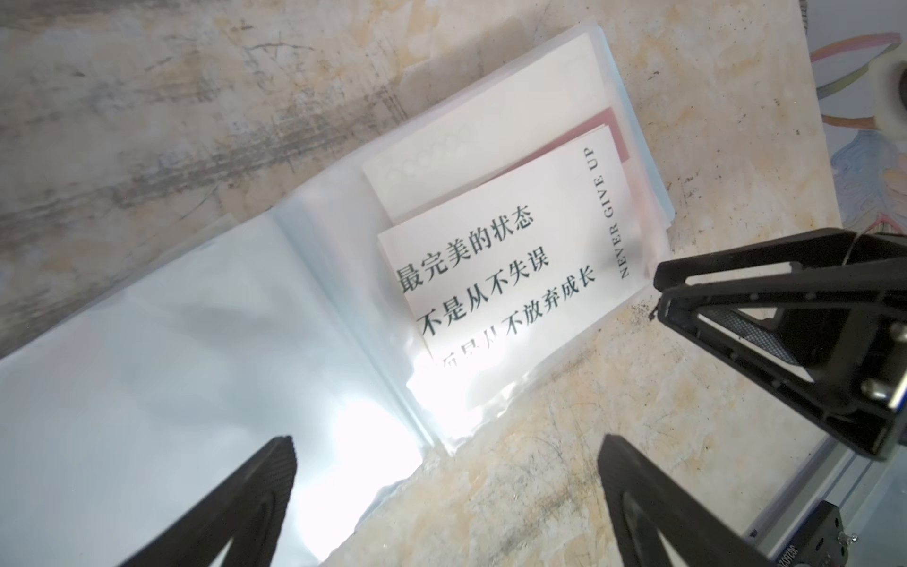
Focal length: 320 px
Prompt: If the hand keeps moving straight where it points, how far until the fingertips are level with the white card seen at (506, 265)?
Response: About 8.2 centimetres, forward only.

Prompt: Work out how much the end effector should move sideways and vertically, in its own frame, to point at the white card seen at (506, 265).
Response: It's 2.8 centimetres to the right and 2.1 centimetres up.

